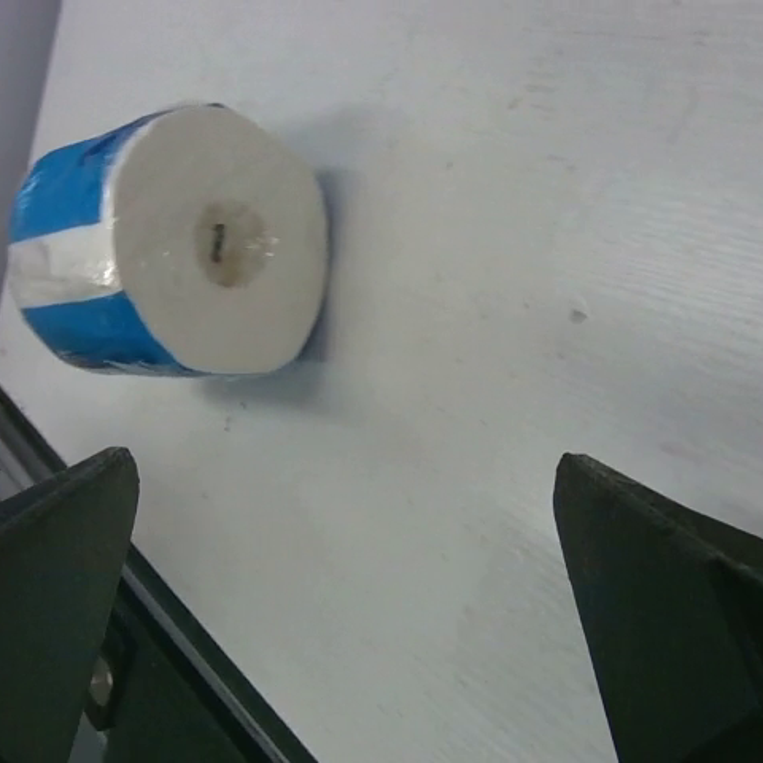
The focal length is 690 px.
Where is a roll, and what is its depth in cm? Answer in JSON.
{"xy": [169, 213], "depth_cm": 25.8}
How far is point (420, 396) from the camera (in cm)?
27.8
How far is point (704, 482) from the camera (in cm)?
20.2
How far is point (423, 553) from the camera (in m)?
0.271
